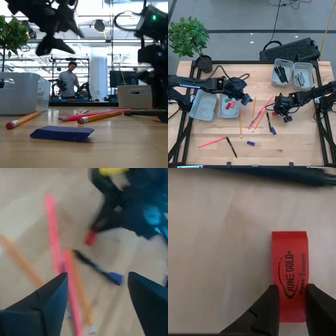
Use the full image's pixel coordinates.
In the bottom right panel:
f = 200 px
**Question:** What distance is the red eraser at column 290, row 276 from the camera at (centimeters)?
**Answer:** Around 9.9 cm.

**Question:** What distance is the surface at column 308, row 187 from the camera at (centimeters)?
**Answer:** Around 11.9 cm.

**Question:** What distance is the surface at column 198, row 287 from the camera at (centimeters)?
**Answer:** Around 11.9 cm.

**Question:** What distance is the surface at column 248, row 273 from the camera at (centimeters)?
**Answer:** Around 11.7 cm.

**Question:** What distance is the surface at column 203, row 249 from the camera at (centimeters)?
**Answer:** Around 12.1 cm.

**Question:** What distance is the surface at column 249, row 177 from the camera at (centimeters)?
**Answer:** Around 12.3 cm.

